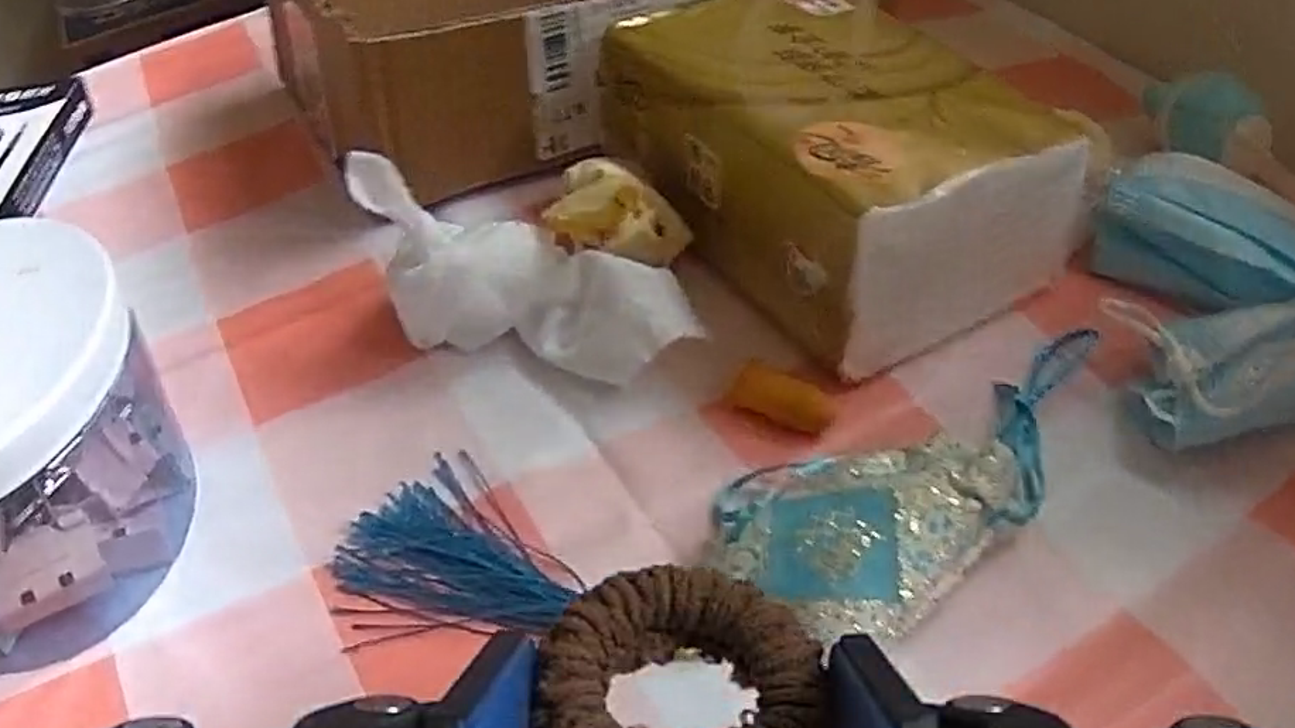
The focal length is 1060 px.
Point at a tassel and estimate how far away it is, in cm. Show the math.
Position in the image: (433, 557)
Edge pixels: (397, 624), (508, 523)
Size in pixels = √((508 - 397)² + (624 - 523)²) = 150 px
True size ≈ 3.7 cm
Depth = focal length · true size / size in pixels = 1060 · 3.7 / 150 = 26.1 cm
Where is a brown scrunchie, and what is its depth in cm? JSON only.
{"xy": [645, 615], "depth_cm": 15.4}
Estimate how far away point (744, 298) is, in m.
0.32
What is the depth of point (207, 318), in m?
0.32
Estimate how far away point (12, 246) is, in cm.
23.1
